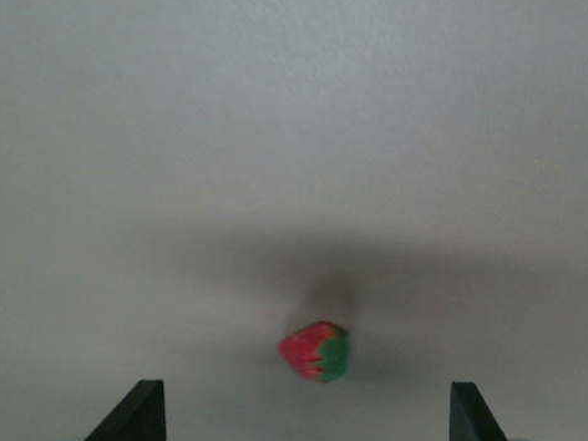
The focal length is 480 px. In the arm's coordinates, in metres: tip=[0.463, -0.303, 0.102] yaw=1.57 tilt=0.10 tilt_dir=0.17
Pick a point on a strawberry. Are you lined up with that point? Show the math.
Strawberry: at (315, 351)
Spot straight below the gripper: (317, 285)
Gap right in the picture ≈ -0.001 m
Gap up in the picture ≈ -0.030 m
Picture right, in the arm's axes = (cos(yaw), sin(yaw)) = (cos(1.57), sin(1.57)) = (0.001, 1.000)
Picture up, in the arm's axes = (-sin(yaw), cos(yaw)) = (-1.000, 0.001)
Move = gap right * picture right + gap up * picture up = -0.001 * (0.001, 1.000) + (-0.030) * (-1.000, 0.001) = (0.030, -0.001) m
Goal = tip + move = (0.463, -0.303) + (0.030, -0.001) = (0.493, -0.304) m
Distance to move = sqrt(0.030^2 + (-0.001)^2) = 0.030 m
Lined up (within 0.02 m)? 0.030 >= 0.02, so no
